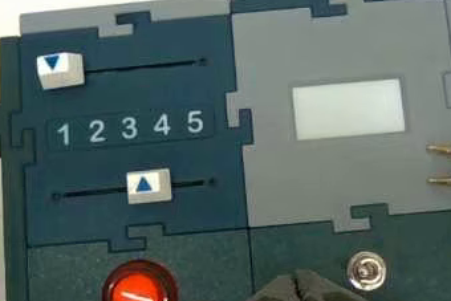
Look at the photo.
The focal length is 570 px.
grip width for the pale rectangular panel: 1.0 inches.
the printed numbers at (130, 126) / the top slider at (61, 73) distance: 1.5 inches.
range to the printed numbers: 10.3 inches.
